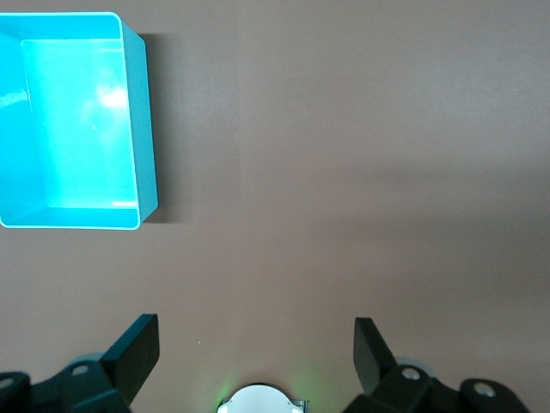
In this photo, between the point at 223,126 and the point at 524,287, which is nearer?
the point at 223,126

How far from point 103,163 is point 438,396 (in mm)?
654

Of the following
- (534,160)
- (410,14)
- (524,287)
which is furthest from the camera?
(524,287)

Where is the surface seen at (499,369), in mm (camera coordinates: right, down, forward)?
(464, 333, 690)

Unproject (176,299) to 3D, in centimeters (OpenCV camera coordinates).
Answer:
(-20.7, 18.3, 68.0)

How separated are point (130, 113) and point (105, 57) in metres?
0.148

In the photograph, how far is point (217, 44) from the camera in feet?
1.843

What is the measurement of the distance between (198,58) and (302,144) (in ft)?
0.764

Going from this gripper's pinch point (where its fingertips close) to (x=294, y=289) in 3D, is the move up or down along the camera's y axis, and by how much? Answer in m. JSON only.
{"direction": "down", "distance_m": 0.096}

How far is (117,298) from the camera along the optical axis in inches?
26.94

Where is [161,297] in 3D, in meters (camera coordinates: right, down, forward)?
(-0.239, 0.178, 0.680)

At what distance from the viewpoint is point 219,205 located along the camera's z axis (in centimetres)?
62.9

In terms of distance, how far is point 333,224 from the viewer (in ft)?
2.064

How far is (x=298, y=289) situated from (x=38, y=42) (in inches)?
25.40

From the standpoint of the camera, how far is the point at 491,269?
63.9 centimetres

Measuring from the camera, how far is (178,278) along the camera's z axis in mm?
668

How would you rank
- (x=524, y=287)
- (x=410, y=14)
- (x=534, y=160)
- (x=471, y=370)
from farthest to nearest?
(x=471, y=370), (x=524, y=287), (x=534, y=160), (x=410, y=14)

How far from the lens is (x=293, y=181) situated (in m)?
0.613

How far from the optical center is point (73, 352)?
2.364ft

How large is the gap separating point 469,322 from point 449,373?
0.413ft

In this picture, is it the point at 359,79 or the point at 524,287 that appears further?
the point at 524,287

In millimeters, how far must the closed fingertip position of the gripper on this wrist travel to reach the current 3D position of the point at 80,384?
82

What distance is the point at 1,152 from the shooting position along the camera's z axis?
0.561 m

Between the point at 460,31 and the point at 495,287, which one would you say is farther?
the point at 495,287

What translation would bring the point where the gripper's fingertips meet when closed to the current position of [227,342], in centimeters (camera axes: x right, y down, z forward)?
(-9.6, 21.7, 53.6)

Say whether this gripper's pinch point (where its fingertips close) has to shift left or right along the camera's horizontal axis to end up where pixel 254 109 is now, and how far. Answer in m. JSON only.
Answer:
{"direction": "left", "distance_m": 0.030}

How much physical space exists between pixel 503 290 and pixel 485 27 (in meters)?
0.480
